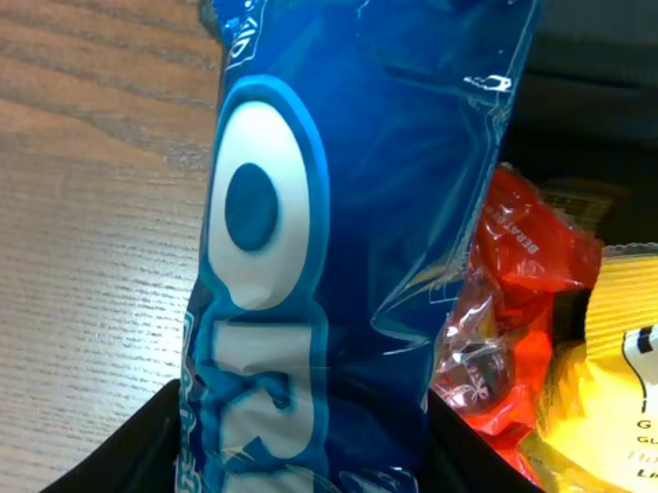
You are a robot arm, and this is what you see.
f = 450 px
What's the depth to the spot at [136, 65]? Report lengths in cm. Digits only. 15.5
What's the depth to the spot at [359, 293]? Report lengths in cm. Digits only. 6.4
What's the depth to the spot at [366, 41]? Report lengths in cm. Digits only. 6.2
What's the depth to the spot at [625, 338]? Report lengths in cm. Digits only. 12.1
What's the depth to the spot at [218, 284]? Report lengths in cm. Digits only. 6.8
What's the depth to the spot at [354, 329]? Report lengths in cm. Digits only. 6.4
